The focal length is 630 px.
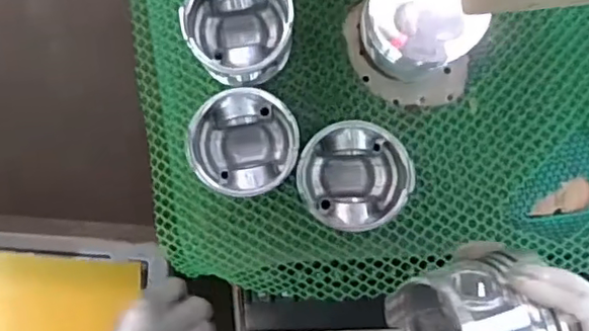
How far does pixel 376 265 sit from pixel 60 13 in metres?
1.19

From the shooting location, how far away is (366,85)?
59.2 centimetres

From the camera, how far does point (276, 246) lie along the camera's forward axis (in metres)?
0.58

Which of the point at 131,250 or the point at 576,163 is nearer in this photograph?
the point at 576,163

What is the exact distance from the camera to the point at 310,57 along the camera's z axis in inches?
23.00

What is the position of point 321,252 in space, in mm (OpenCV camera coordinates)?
(24, 80, 588)

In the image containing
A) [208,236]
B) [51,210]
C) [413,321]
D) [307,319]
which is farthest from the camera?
[51,210]

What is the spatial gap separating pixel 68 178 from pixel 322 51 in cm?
108.5

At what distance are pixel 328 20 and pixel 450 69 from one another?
122mm

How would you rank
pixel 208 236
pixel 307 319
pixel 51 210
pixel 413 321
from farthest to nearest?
pixel 51 210
pixel 307 319
pixel 208 236
pixel 413 321

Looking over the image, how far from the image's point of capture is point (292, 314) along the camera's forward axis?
67.1cm

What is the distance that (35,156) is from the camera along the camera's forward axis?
146.8cm

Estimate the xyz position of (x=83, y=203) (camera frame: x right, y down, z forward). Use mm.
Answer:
(-515, 94, 1501)

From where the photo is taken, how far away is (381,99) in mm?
587

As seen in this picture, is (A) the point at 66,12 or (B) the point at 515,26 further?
(A) the point at 66,12

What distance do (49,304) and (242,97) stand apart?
0.74 meters

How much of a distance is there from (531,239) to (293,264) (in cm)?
21.9

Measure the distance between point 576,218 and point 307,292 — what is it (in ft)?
0.84

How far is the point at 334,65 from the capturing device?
1.911ft

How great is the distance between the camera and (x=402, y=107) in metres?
0.58

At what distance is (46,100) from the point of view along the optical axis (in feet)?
4.86

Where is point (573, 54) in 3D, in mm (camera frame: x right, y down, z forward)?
(253, -102, 595)

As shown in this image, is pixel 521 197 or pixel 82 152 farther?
pixel 82 152
